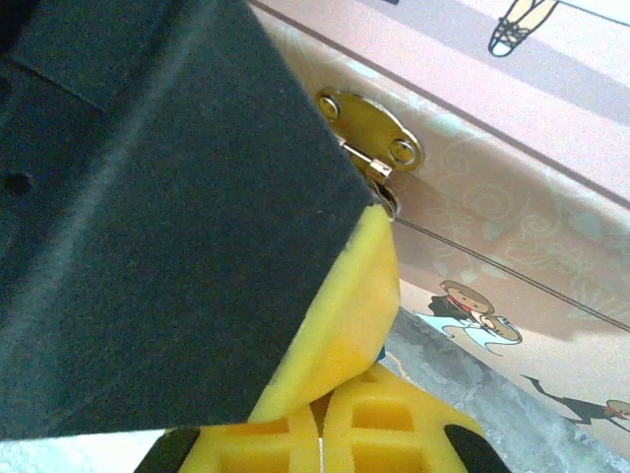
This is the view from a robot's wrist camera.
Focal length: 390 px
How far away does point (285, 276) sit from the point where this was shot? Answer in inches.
2.0
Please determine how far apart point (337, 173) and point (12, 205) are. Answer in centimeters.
3.8
